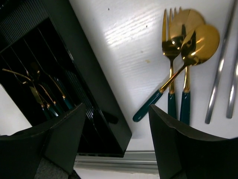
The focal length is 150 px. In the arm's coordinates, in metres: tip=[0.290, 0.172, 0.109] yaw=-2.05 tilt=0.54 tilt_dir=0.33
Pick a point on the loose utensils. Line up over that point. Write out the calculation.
Loose utensils: at (171, 49)
Going straight down, the gripper lands at: (143, 73)
Error right in the image ≈ 0.036 m
Error up in the image ≈ 0.043 m
Image right, in the arm's axes = (cos(yaw), sin(yaw)) = (cos(-2.05), sin(-2.05)) = (-0.461, -0.887)
Image up, in the arm's axes = (-sin(yaw), cos(yaw)) = (0.887, -0.461)
Move = error right × image right + error up × image up = 0.036 × (-0.461, -0.887) + 0.043 × (0.887, -0.461) = (0.022, -0.052) m
Goal = tip + move = (0.290, 0.172) + (0.022, -0.052) = (0.312, 0.120) m
Distance to move = √(0.022² + (-0.052)²) = 0.056 m
Lined up before moving (within 0.02 m)? 0.056 ≥ 0.02, so no
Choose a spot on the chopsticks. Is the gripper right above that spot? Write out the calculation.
Chopsticks: at (219, 63)
Going straight down, the gripper lands at: (143, 73)
Error right in the image ≈ 0.096 m
Error up in the image ≈ 0.028 m
Image right, in the arm's axes = (cos(yaw), sin(yaw)) = (cos(-2.05), sin(-2.05)) = (-0.461, -0.887)
Image up, in the arm's axes = (-sin(yaw), cos(yaw)) = (0.887, -0.461)
Move = error right × image right + error up × image up = 0.096 × (-0.461, -0.887) + 0.028 × (0.887, -0.461) = (-0.019, -0.098) m
Goal = tip + move = (0.290, 0.172) + (-0.019, -0.098) = (0.271, 0.074) m
Distance to move = √((-0.019)² + (-0.098)²) = 0.100 m
Lined up (within 0.02 m)? 0.100 ≥ 0.02, so no
